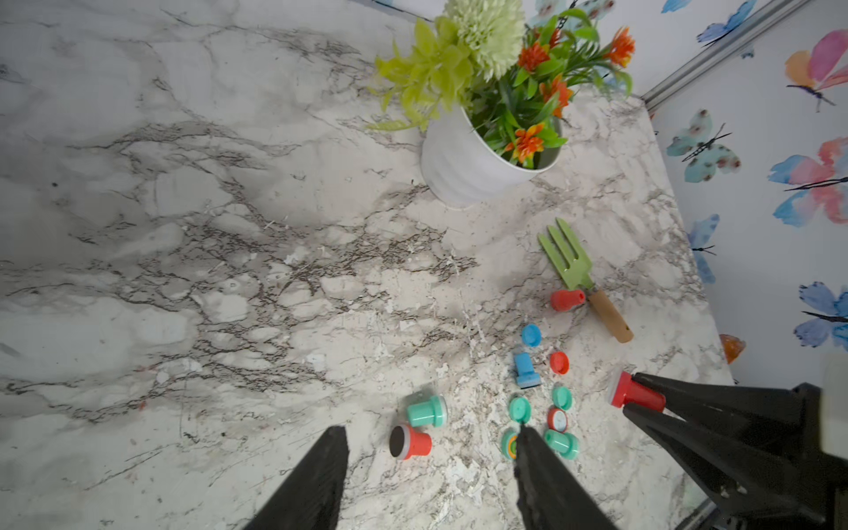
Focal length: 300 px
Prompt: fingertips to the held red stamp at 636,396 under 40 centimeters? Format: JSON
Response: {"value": true}

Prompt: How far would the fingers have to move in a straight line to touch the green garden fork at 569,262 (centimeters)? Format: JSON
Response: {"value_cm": 39.9}

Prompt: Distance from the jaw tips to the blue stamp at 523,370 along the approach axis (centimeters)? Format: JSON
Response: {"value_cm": 19.4}

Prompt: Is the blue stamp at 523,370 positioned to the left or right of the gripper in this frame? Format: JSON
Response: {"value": "right"}

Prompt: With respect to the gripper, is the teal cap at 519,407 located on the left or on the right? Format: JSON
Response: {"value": "right"}

